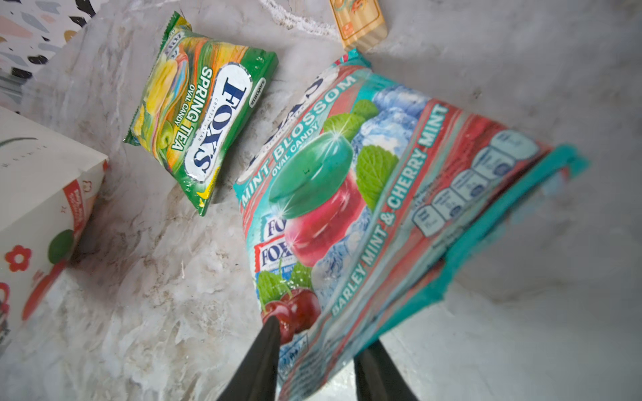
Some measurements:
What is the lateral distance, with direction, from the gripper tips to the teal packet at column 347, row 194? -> To be in line with the teal packet at column 347, row 194, the fingertips should slide 0.6 inches to the right.
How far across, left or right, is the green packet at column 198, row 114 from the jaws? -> In the left-right direction, the green packet at column 198, row 114 is displaced from the claw by 4.0 inches to the left.
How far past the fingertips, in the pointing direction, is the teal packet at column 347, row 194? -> Looking down the gripper's axis, the fingertips are behind the teal packet at column 347, row 194 by 1.0 inches.
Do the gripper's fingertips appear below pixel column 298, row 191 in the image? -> Yes.
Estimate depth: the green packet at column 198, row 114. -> The distance from the camera to the green packet at column 198, row 114 is 7.7 inches.
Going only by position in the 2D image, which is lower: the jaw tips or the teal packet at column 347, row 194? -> The jaw tips are lower in the 2D image.
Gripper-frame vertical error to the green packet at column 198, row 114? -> In the end effector frame, the vertical misalignment between the approach axis and the green packet at column 198, row 114 is 2.4 inches up.
